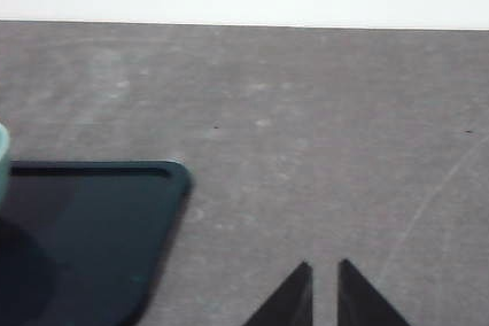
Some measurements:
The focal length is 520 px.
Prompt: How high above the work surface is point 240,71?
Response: 0.0 centimeters

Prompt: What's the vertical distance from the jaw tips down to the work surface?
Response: 13.3 centimeters

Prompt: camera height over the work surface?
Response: 22.3 centimeters

